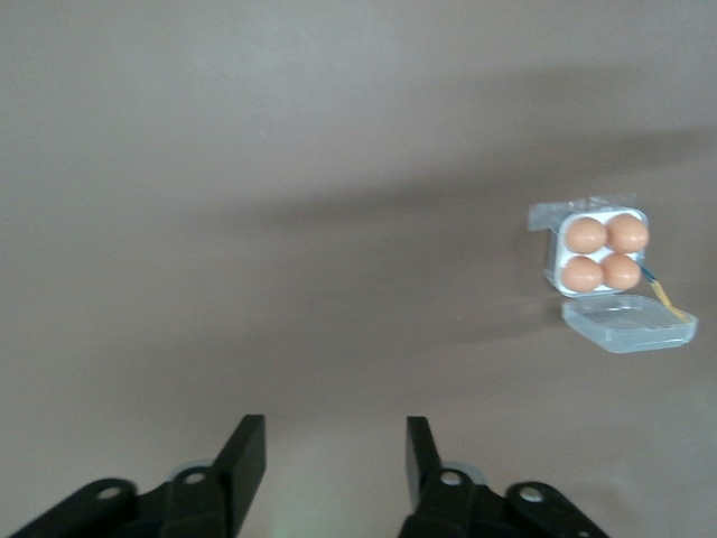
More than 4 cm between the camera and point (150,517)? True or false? True.
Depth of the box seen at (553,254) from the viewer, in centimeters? 49.7 cm.
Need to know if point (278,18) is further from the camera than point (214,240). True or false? False.
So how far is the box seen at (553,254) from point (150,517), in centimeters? 48.4 cm.
